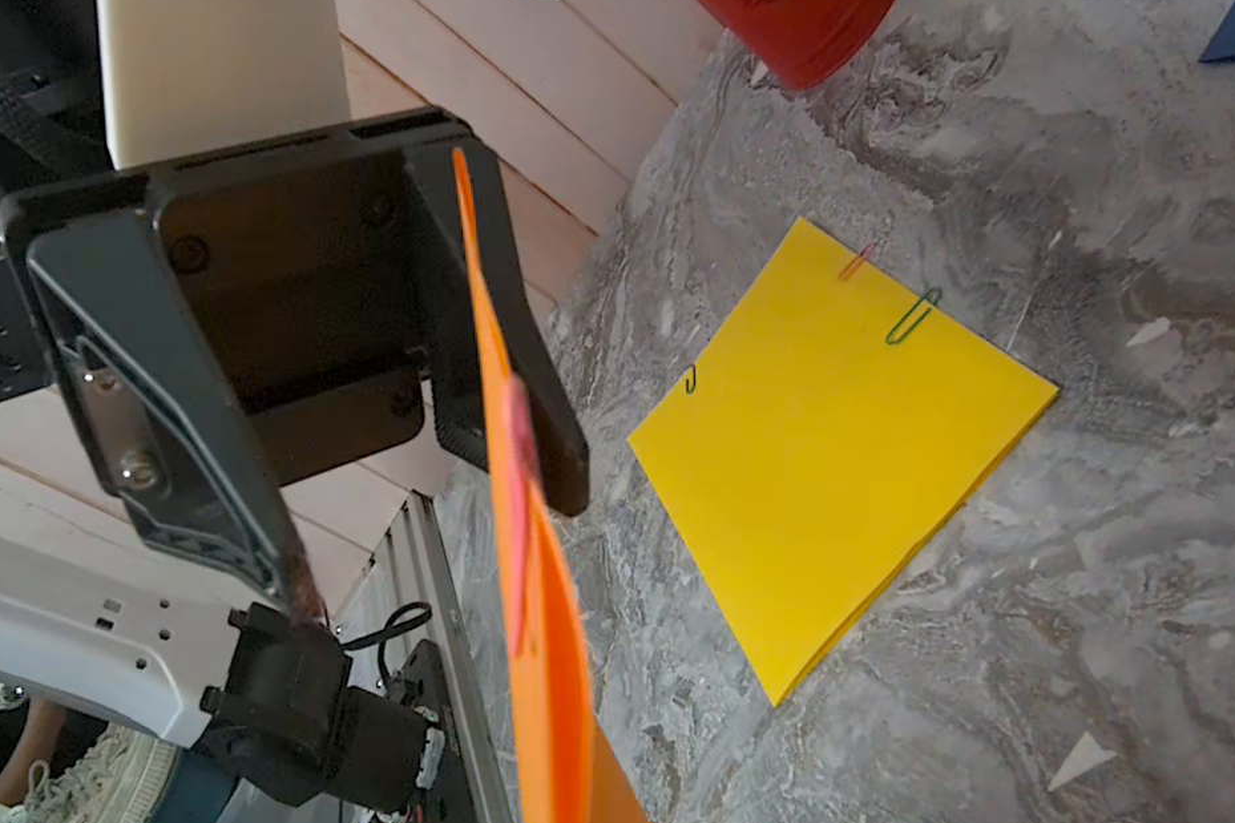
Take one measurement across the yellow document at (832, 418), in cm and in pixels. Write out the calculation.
Actual size ≈ 15.0 cm
Edges: (701, 571), (929, 306)
Size in the image = √((929 - 701)² + (571 - 306)²) = 350 px
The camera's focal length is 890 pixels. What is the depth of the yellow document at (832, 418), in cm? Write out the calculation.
Depth = focal length × actual size / size in the image = 890 × 15.0 / 350 = 38.1 cm
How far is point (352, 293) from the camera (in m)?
0.191
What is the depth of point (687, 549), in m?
0.455
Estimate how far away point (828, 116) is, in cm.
51.0
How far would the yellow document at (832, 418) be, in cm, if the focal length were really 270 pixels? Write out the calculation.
Depth = focal length × actual size / size in the image = 270 × 15.0 / 350 = 11.6 cm
